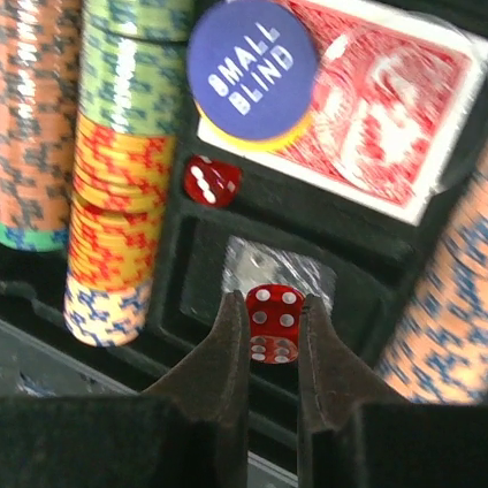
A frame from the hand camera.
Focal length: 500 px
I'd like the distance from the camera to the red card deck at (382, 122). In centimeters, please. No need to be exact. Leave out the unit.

17

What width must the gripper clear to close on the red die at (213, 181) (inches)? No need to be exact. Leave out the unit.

1

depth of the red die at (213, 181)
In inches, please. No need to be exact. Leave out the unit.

8

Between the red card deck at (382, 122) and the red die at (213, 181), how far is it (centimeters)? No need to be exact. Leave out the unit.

7

